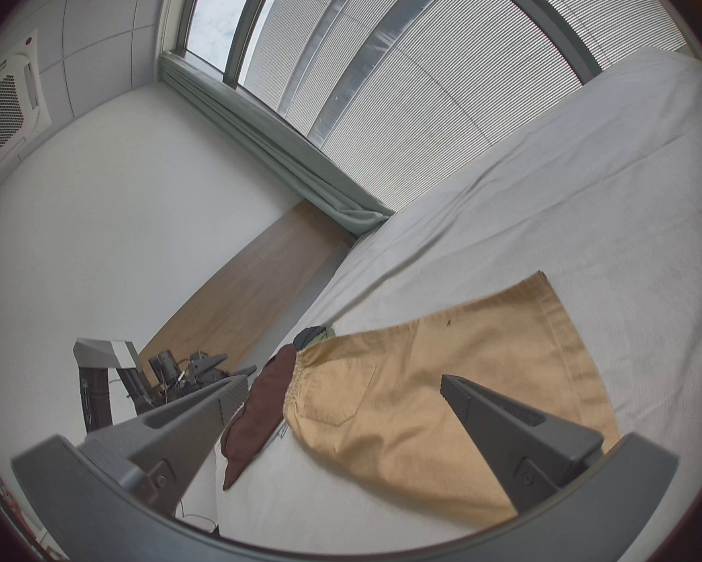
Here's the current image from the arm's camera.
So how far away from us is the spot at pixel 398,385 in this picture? 9.4 in
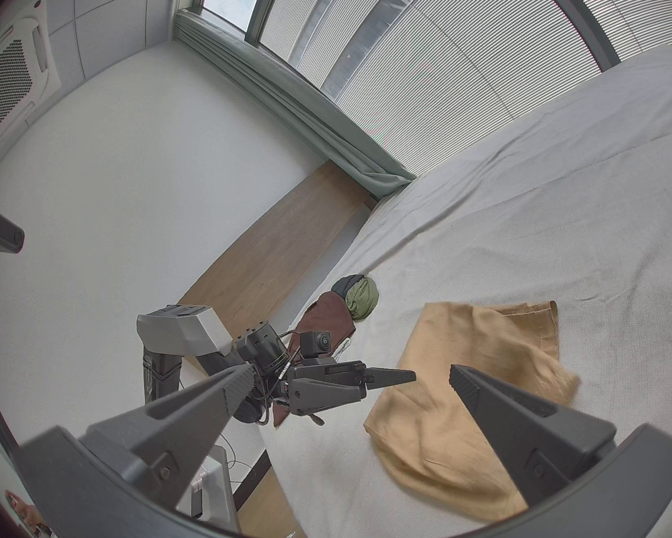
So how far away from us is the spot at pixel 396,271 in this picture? 23.7 in
